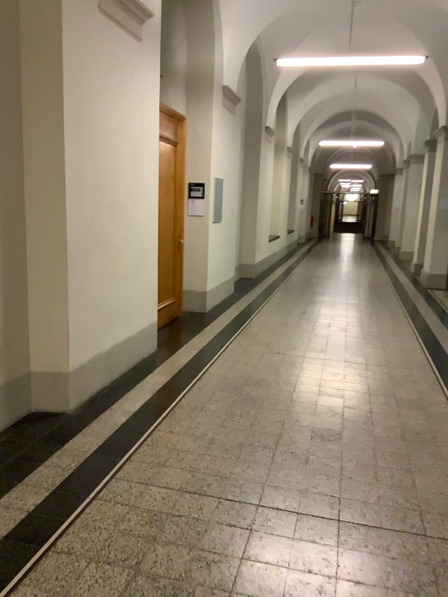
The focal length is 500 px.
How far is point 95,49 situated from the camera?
3521 mm

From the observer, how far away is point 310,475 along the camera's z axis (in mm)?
2826

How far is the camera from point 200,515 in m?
2.43

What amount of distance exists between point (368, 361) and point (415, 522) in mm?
2507

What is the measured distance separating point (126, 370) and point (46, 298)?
4.22 ft

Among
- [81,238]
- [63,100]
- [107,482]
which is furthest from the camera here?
[81,238]

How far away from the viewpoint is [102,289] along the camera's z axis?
393 cm

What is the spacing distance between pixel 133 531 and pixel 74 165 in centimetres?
233

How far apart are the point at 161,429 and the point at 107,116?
235 cm

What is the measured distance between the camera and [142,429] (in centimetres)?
332

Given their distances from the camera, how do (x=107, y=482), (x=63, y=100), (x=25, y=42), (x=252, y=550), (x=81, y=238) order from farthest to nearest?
(x=81, y=238)
(x=63, y=100)
(x=25, y=42)
(x=107, y=482)
(x=252, y=550)

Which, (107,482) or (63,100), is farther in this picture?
(63,100)

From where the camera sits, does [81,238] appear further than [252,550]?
Yes

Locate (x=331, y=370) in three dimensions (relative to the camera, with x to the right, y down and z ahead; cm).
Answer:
(100, 73, 459)

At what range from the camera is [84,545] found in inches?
86.1

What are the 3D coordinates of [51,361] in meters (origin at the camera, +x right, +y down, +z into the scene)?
(-1.19, 0.48, 3.45)

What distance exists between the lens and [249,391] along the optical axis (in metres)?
4.05

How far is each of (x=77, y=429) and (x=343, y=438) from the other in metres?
1.76

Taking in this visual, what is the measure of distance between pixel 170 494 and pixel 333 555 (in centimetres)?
87

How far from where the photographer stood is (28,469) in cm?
278

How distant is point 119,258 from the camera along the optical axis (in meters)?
4.16

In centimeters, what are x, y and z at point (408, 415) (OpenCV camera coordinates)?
(137, 91, 369)

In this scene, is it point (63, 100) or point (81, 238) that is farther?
point (81, 238)
